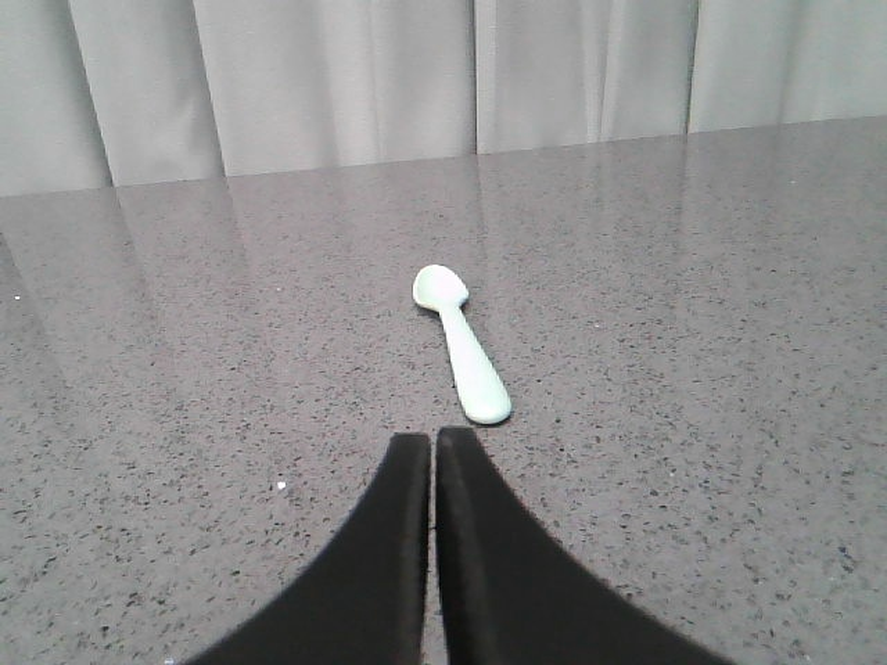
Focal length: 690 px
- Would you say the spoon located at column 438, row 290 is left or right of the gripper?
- Right
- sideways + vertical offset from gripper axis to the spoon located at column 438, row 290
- Right 0.5 inches, down 2.9 inches
